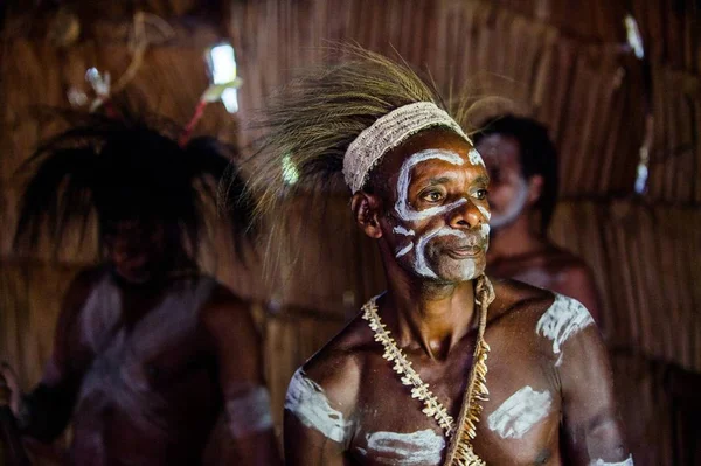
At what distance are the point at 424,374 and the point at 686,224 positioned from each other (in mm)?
1989

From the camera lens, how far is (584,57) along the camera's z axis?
162 inches

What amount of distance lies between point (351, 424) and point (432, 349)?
0.96ft

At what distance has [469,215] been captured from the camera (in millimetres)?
2309

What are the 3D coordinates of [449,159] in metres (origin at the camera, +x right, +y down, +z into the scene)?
(0.25, -0.19, 2.39)

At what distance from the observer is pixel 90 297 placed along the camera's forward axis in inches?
143

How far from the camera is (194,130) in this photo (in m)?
4.22

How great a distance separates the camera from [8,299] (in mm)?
4855

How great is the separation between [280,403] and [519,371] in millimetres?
2278

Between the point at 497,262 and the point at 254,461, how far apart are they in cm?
131

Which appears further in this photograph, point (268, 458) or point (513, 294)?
point (268, 458)

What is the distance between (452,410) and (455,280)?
333 mm

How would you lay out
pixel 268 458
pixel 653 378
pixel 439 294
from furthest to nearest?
pixel 653 378 → pixel 268 458 → pixel 439 294

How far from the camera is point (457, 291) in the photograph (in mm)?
2463

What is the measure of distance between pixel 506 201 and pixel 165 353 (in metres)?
1.51

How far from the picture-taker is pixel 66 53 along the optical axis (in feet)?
15.7

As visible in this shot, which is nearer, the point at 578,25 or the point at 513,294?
the point at 513,294

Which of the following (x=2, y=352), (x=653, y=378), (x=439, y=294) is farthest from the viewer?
(x=2, y=352)

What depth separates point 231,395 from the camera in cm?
333

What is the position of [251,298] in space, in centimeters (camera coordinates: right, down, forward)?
(-48, 32, 454)

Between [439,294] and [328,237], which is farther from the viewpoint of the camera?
[328,237]

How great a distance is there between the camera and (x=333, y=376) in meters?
2.45

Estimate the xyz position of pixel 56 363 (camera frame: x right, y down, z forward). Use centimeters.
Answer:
(-117, 52, 369)
